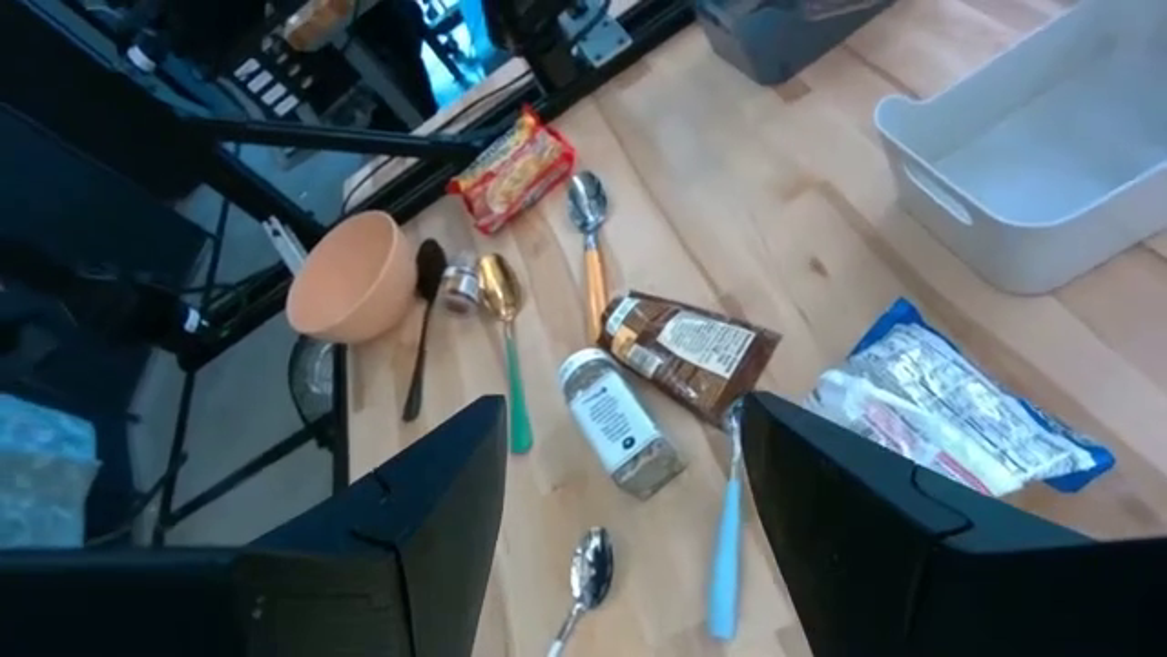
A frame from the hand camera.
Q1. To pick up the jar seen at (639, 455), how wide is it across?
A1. 4.1 centimetres

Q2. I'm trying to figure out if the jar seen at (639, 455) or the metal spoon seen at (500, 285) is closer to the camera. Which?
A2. The jar

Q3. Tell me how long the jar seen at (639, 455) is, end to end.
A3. 11.3 centimetres

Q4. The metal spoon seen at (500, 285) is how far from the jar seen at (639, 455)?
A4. 24.2 centimetres

